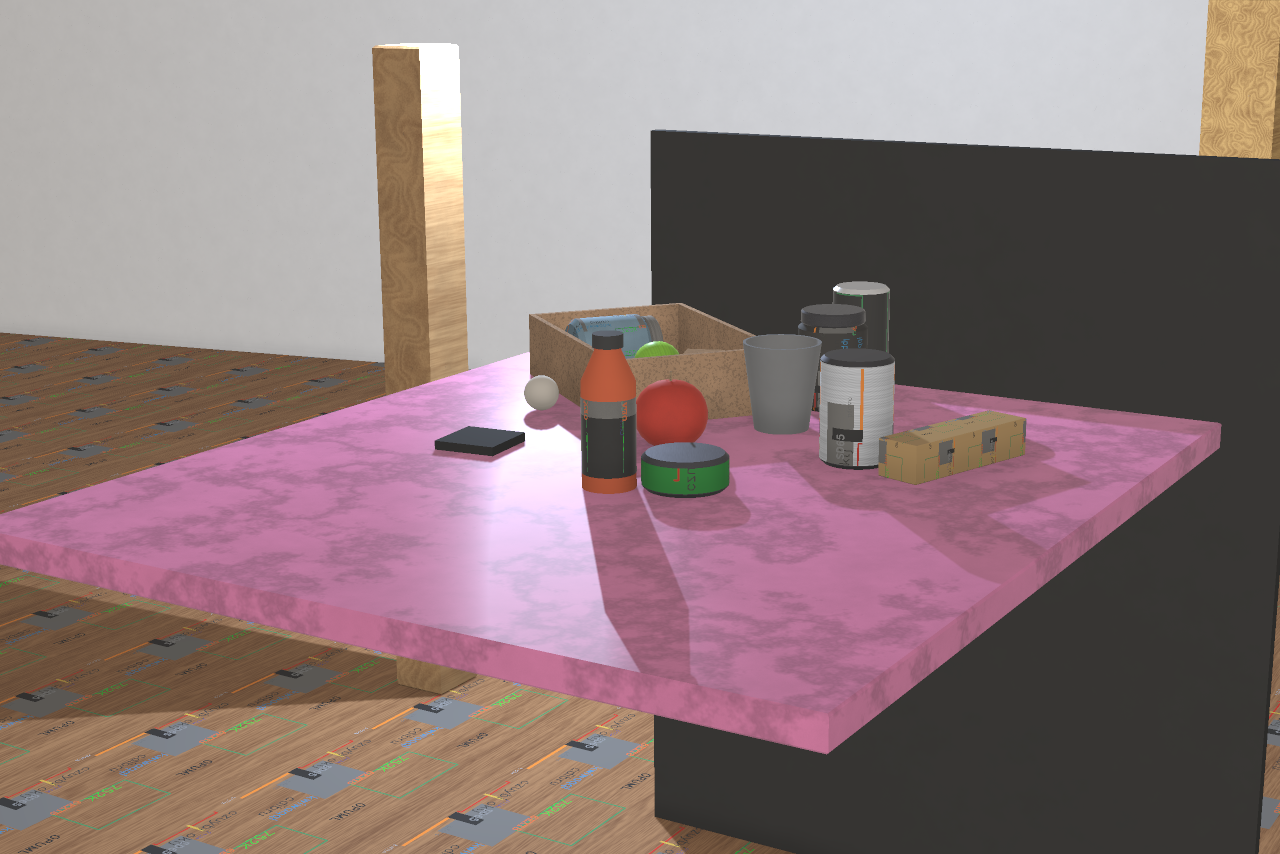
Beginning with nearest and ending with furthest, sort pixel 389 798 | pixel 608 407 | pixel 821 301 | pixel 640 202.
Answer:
pixel 608 407 < pixel 821 301 < pixel 389 798 < pixel 640 202

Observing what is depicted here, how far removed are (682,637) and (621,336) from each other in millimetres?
446

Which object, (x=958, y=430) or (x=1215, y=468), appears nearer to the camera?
(x=958, y=430)

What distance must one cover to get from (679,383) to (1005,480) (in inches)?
13.70

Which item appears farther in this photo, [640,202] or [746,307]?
[640,202]

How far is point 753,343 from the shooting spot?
2.096m

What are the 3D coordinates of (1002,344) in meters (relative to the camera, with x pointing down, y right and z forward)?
(-0.107, 0.470, 2.501)

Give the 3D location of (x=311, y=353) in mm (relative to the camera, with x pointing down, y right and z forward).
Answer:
(-242, -1080, 6346)

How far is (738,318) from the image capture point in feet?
8.862

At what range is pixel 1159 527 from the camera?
2441 mm

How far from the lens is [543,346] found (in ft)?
7.567

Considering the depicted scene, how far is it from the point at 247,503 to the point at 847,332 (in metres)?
0.700

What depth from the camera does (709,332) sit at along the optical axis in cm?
232.3

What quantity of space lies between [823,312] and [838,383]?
0.257 metres

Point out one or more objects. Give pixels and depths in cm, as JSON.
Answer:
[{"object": "box", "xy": [951, 447], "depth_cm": 189.2}, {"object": "ball", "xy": [541, 392], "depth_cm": 216.0}]

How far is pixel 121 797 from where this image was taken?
304.6cm

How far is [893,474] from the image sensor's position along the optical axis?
188.5 cm

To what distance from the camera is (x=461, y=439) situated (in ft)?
6.614
